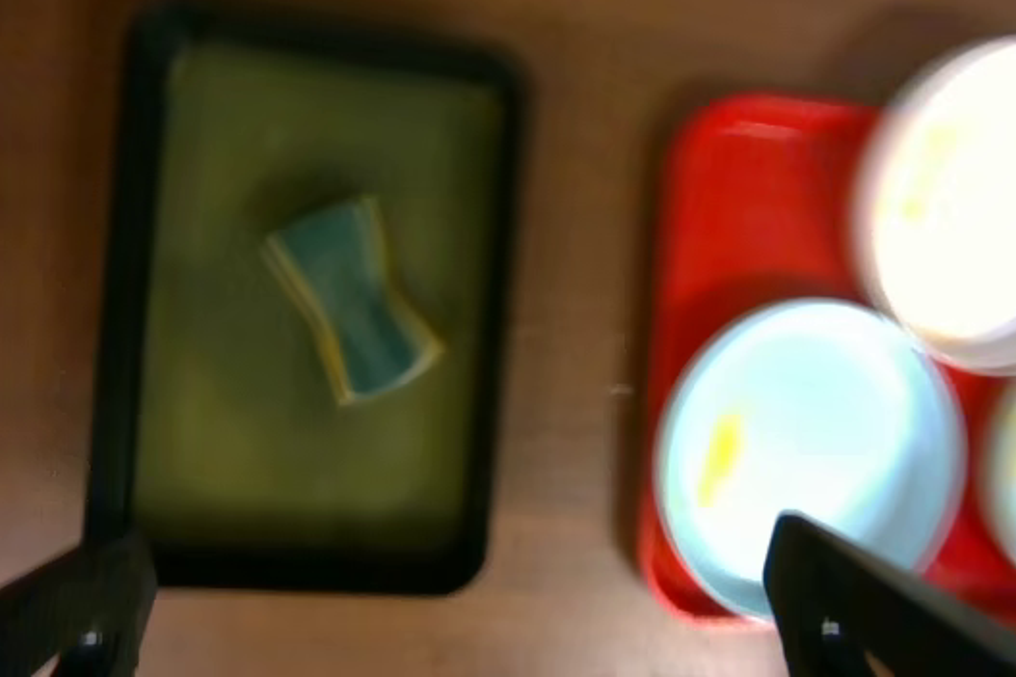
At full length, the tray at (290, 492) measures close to 31 centimeters.
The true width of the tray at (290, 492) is 20 centimeters.
